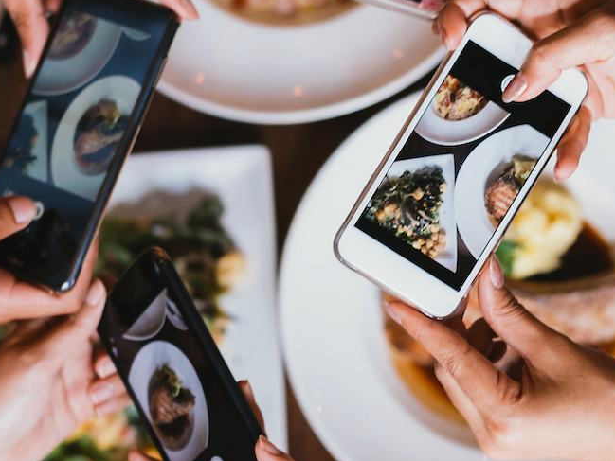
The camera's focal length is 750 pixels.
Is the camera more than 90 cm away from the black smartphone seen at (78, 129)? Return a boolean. False
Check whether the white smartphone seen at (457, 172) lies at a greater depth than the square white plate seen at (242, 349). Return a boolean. False
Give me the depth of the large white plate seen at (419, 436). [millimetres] 417 mm.
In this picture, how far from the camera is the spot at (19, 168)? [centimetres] 40.5 cm.
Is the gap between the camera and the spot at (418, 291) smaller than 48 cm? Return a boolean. True
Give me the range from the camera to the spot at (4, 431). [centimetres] 39.6 cm.
